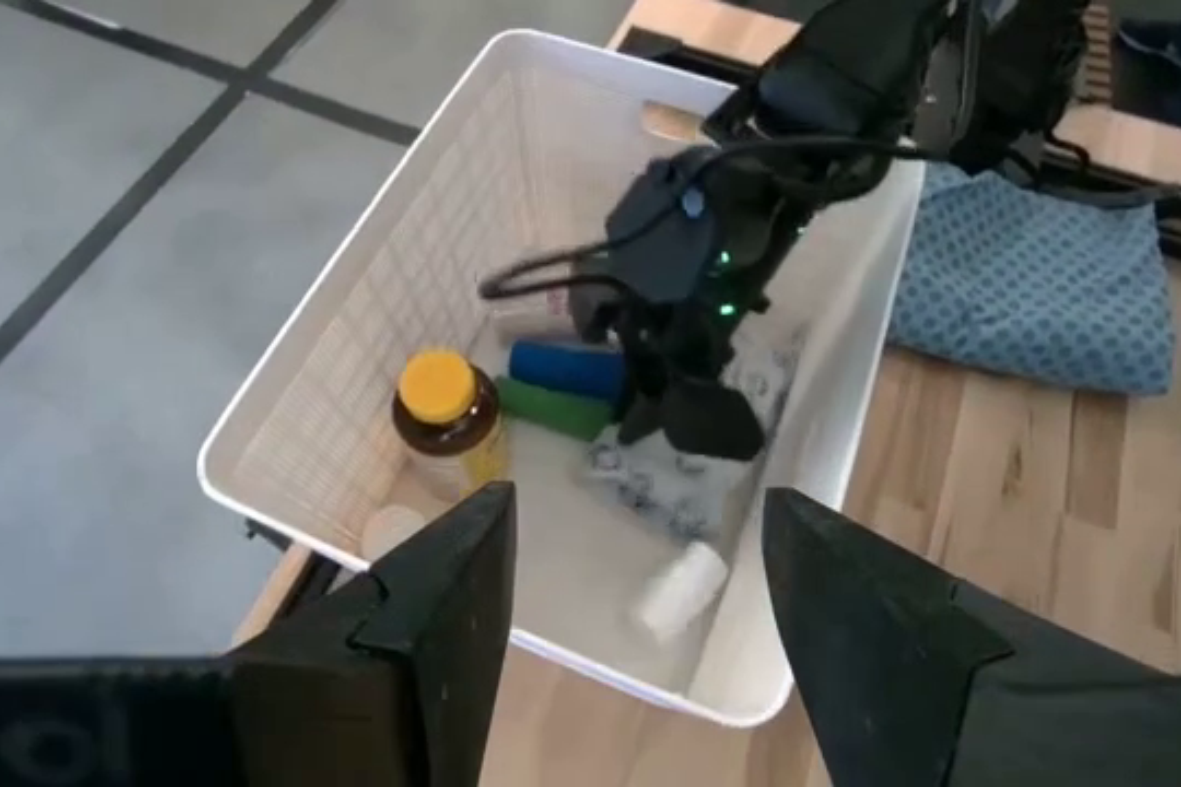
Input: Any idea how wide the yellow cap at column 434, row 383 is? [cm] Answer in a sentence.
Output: Side to side, the width of the yellow cap at column 434, row 383 is about 4.9 centimeters.
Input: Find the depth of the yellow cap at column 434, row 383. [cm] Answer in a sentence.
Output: The yellow cap at column 434, row 383 is at a depth of 45.5 centimeters.
